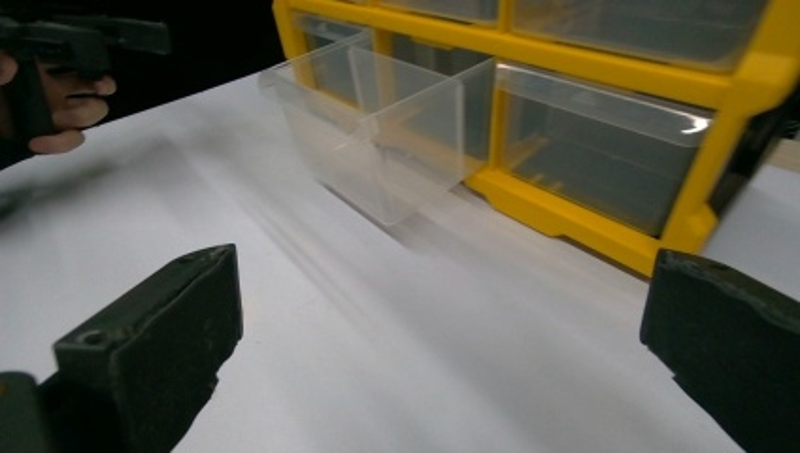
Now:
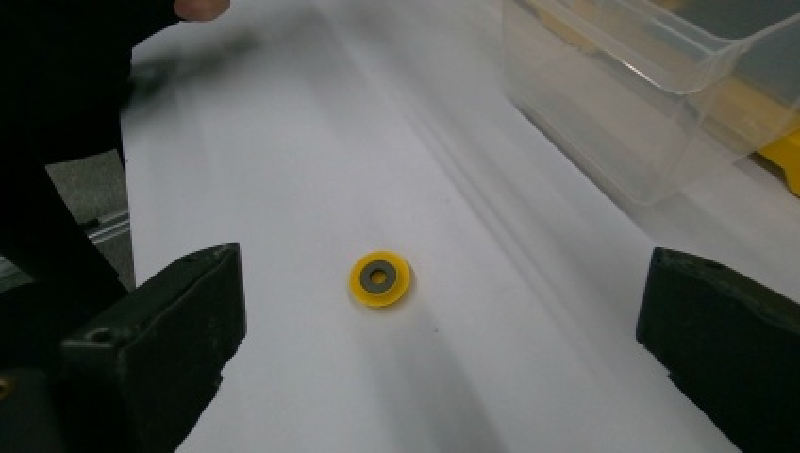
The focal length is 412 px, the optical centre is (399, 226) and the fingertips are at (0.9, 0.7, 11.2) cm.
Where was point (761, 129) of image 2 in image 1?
[449, 166]
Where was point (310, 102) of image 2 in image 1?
[158, 204]
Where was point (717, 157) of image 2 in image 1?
[432, 184]
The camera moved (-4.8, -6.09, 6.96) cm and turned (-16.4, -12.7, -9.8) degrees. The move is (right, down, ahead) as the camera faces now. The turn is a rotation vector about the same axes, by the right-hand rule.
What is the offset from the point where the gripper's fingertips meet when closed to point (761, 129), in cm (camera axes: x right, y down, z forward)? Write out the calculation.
Same point in image 1: (449, 166)
Lens distortion: small
Without the rotation = (449, 166) rotated by (16.4, 12.7, 9.8) degrees = (577, 49)
Disparity in x = 577 − 761 = -184 px
Pixels from centre = 577 − 399 = 178 px
Depth = (focal length × move right − pixels from centre × move ahead) ÷ disparity = (412 × (-4.8) − 178 × 6.96) ÷ (-184) = (-1977.6 − 1238.88) ÷ (-184) = -3216.48 ÷ (-184) = 17.5 cm
Right of the camera ≈ 15.6 cm
Down from the camera ≈ -4.2 cm
Offset = (right, down, depth) − fingertips = (15.6, -4.2, 17.5) − (0.9, 0.7, 11.2) = (14.7, -4.9, 6.3) cm
Between the fingers? no
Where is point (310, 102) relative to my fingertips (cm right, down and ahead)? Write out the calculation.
Same point in image 1: (158, 204)
Lens distortion: small
Without the rotation = (158, 204) rotated by (16.4, 12.7, 9.8) degrees = (273, 56)
Disparity in y = 56 − 102 = -46 px
Pixels from centre = 56 − 226 = -170 px
Depth = (focal length × move down − pixels from centre × move ahead) ÷ disparity = (412 × (-6.09) − (-170) × 6.96) ÷ (-46) = (-2509.08 − (-1183.2)) ÷ (-46) = -1325.88 ÷ (-46) = 28.8 cm
Right of the camera = (x − centre x) × depth ÷ focal length = (310 − 399) × 28.8 ÷ 412 = -6.2 cm
Down from the camera = (y − centre y) × depth ÷ focal length = (102 − 226) × 28.8 ÷ 412 = -8.7 cm
Offset = (right, down, depth) − fingertips = (-6.2, -8.7, 28.8) − (0.9, 0.7, 11.2) = (-7.1, -9.4, 17.6) cm
Between the fingers? no
